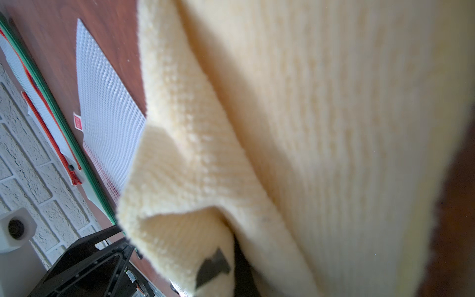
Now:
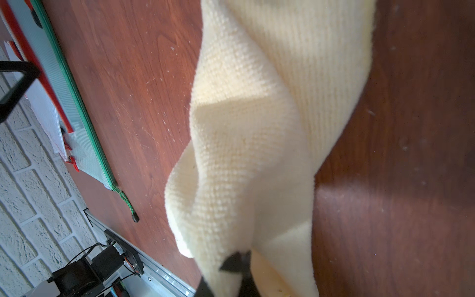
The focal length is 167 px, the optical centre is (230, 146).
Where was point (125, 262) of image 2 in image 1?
[138, 289]
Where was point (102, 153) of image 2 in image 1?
[102, 193]
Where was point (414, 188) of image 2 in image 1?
out of view
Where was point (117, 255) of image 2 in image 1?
[130, 283]
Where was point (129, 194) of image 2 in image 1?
hidden
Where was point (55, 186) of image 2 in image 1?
[75, 214]
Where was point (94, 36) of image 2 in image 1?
[74, 98]
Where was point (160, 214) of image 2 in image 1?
hidden
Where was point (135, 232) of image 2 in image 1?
[141, 264]
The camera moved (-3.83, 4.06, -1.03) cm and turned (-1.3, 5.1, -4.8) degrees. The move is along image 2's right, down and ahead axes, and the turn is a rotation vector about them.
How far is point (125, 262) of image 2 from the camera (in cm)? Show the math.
In image 1: (138, 289)
Lens distortion: small, but non-square pixels can throw off triangulation
Estimated depth ~ 45.4 cm
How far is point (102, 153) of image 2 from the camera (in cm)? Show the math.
In image 1: (102, 193)
Lens distortion: small
With the camera's turn undone = (102, 193) rotated by (1.3, -5.1, 4.8) degrees = (74, 180)
Parallax in x = 74 - 102 = -28 px
Pixels from centre = 74 - 230 = -156 px
Depth = (focal length * move right - pixels from centre * move ahead) / parallax = (167 * (-3.83) - (-156) * (-1.03)) / (-28) = (-639.61 - 160.68) / (-28) = -800.29 / (-28) = 28.6 cm
